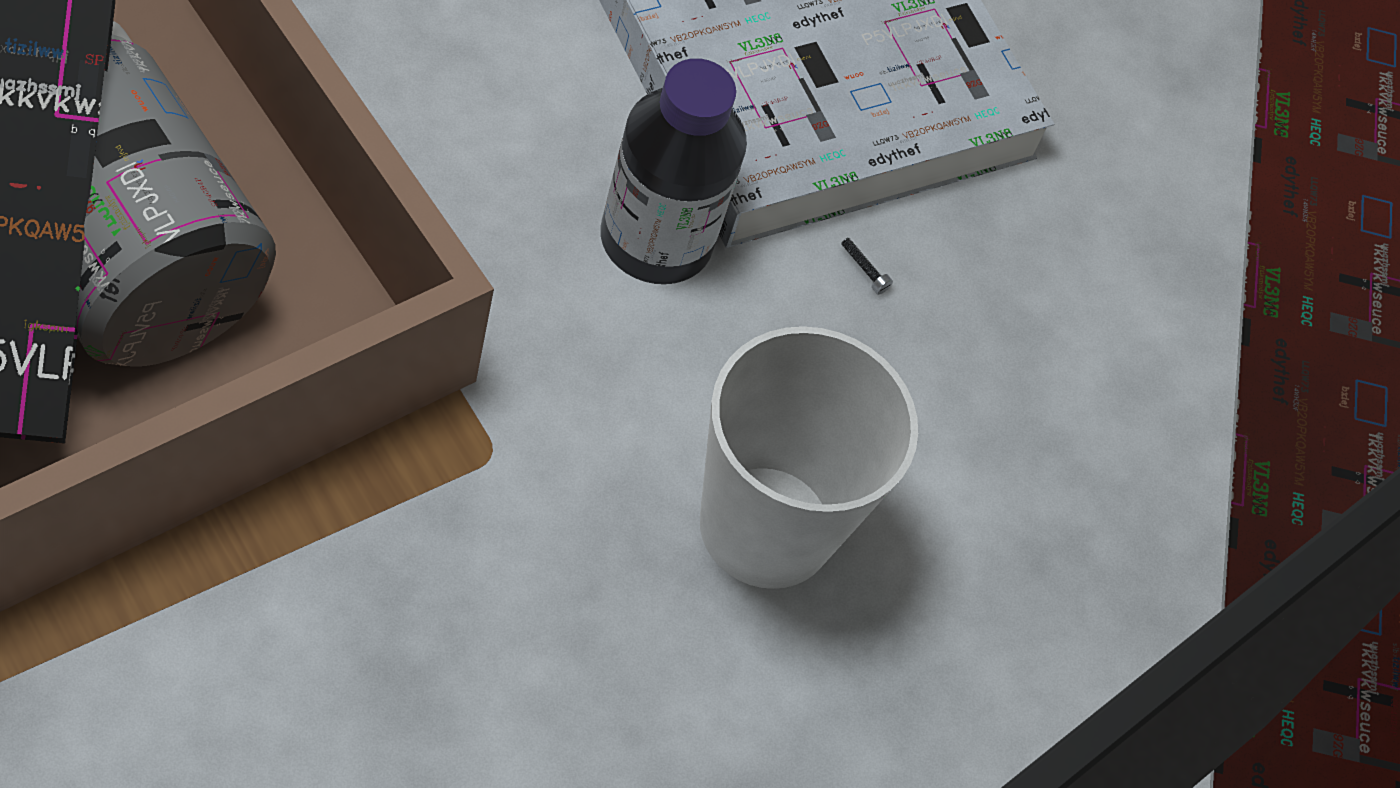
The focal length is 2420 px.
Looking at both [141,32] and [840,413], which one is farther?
[141,32]

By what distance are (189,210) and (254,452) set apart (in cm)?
9.9

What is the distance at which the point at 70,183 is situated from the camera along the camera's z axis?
3.109 ft

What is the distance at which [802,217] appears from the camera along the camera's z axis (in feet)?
3.62

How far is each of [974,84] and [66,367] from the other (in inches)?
17.37

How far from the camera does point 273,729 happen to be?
94.3 cm

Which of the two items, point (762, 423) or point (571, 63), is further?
point (571, 63)

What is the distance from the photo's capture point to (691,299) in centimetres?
107.7

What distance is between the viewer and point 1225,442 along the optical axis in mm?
1089

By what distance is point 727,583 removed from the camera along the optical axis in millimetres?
1010

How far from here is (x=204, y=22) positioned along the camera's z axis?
3.607 feet

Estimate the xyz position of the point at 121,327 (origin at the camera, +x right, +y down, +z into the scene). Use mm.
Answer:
(-230, -26, 959)

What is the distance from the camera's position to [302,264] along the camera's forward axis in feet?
3.43

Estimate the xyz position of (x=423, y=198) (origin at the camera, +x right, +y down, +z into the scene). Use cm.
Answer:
(-11.3, -8.0, 98.8)

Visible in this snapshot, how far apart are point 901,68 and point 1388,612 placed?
3.364 feet

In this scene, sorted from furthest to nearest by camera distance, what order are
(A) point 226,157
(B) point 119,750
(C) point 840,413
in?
(A) point 226,157, (C) point 840,413, (B) point 119,750

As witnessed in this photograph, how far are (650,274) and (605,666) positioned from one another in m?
0.19

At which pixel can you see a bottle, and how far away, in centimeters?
(674, 175), 101.0 centimeters
